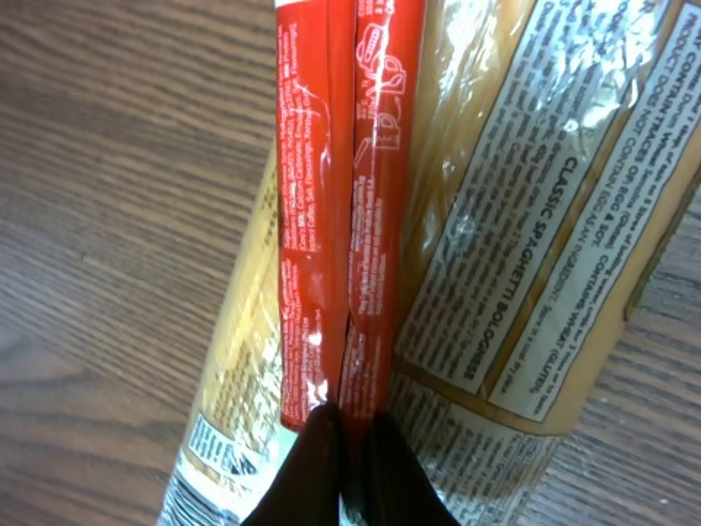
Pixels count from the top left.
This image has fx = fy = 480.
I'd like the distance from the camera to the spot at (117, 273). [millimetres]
159 millimetres
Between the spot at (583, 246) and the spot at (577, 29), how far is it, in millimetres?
35 millimetres
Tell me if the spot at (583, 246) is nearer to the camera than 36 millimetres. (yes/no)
no
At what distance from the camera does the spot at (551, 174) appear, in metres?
0.079 metres
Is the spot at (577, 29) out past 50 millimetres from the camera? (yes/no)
yes
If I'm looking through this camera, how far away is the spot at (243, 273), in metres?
0.111 metres
